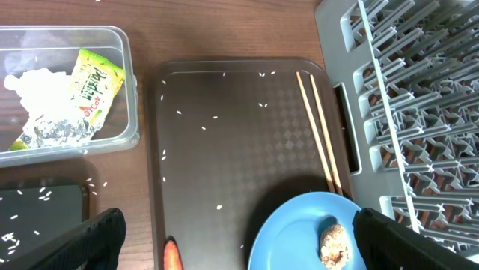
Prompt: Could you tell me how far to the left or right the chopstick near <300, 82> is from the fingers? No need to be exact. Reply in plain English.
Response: About 99 mm right.

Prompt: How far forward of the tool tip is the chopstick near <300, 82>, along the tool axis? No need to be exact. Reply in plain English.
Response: 338 mm.

